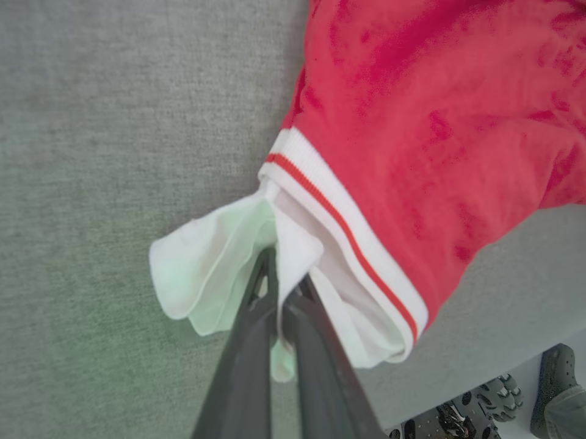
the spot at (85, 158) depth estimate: 3.5in.
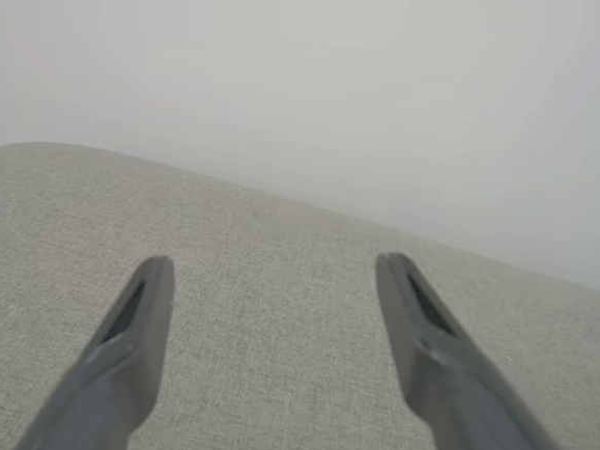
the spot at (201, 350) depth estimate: 11.0in.
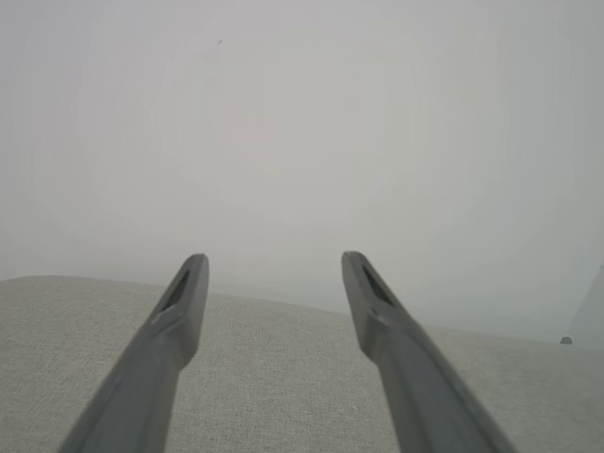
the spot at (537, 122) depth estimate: 21.6in.
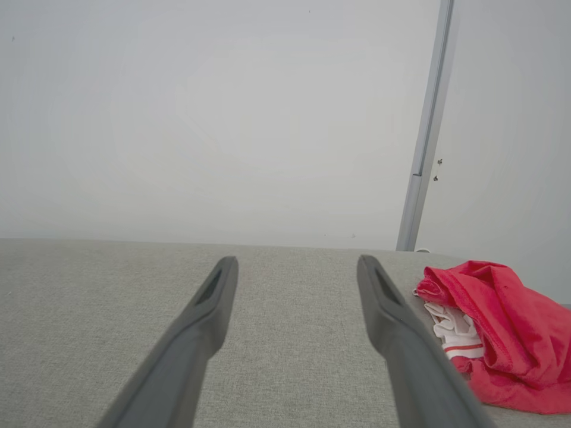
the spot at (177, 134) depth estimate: 22.9in.
